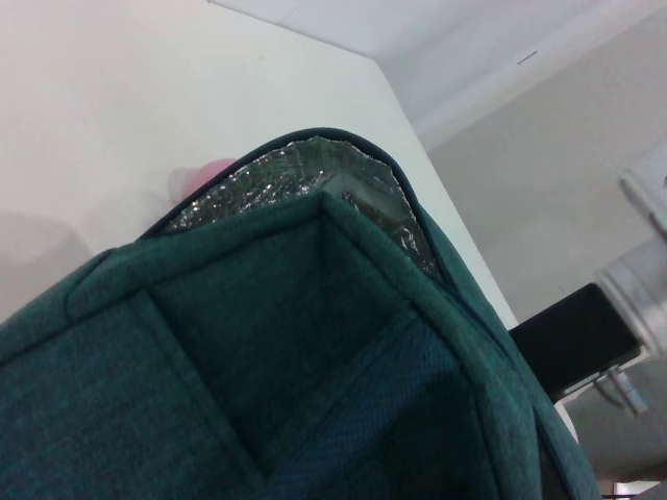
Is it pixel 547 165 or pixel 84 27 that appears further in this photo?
pixel 547 165

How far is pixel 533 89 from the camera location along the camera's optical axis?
59.30 inches

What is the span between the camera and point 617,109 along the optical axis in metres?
1.466

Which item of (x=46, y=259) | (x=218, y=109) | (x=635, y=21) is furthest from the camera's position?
(x=635, y=21)

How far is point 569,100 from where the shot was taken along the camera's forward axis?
1492 millimetres

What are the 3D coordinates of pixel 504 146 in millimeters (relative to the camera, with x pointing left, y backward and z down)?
(-438, -1567, -262)

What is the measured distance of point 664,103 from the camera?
1.431 meters

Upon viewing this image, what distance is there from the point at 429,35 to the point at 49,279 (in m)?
0.688

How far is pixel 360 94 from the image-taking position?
2.515 ft

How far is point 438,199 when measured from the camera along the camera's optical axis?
83.0cm

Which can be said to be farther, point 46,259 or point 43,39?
point 43,39

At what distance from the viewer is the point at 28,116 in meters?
0.342

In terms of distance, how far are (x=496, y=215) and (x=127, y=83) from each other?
1329 millimetres

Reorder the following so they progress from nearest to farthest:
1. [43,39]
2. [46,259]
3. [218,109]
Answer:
[46,259]
[43,39]
[218,109]

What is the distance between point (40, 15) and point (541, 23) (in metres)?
0.864

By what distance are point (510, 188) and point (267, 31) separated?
1.097 metres

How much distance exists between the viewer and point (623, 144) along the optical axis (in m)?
1.483

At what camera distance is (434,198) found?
0.821 meters

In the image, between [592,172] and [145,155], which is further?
[592,172]

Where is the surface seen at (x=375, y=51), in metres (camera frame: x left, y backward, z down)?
(-0.063, -0.824, -0.261)

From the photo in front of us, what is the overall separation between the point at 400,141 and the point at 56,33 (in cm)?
49.8

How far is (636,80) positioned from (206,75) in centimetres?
124.4

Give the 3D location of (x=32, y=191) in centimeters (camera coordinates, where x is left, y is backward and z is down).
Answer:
(14.7, -32.2, -3.1)
